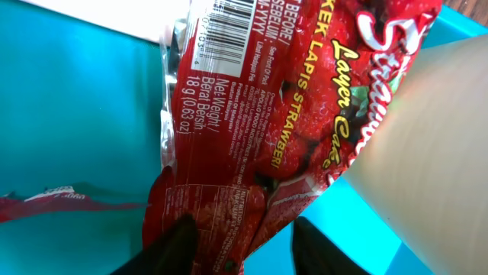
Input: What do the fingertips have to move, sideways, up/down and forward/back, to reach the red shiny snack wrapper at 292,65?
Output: right: 1.6 centimeters / up: 5.9 centimeters / forward: 0.8 centimeters
